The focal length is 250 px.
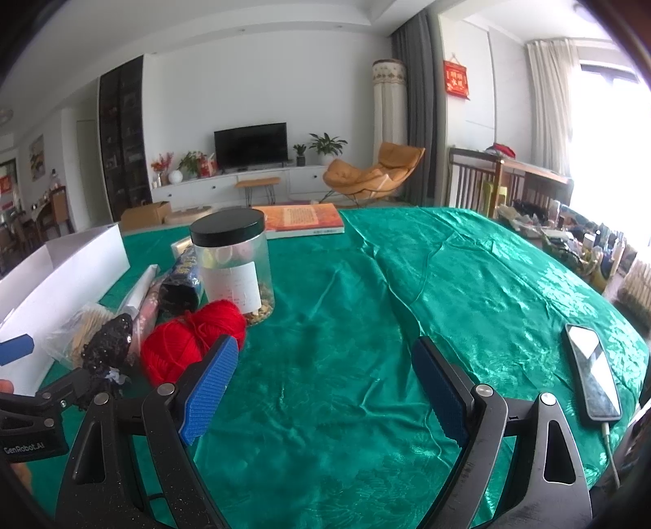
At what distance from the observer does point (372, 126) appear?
265.4 centimetres

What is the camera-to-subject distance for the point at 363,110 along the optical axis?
2.549 meters

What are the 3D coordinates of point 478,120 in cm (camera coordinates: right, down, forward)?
(166.7, -159.1, 193.5)

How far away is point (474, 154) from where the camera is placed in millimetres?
1761

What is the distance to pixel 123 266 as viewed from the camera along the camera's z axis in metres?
0.396

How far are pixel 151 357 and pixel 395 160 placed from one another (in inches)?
95.68

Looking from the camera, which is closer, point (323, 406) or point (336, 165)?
point (323, 406)

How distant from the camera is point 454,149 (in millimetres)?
1996

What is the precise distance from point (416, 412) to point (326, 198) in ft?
8.111

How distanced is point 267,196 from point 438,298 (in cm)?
267.0

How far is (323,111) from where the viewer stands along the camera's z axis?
252.1 centimetres

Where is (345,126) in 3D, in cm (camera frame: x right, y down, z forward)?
(27.5, -169.5, 263.0)

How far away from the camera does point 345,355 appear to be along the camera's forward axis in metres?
0.233

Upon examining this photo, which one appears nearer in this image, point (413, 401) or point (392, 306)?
point (413, 401)

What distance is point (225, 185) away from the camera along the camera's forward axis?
2.613m

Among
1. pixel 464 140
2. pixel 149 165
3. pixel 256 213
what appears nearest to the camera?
pixel 256 213

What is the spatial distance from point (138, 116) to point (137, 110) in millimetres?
99

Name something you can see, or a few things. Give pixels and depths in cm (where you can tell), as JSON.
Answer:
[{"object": "book", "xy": [305, 220], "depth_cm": 52.6}, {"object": "phone", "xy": [592, 379]}]
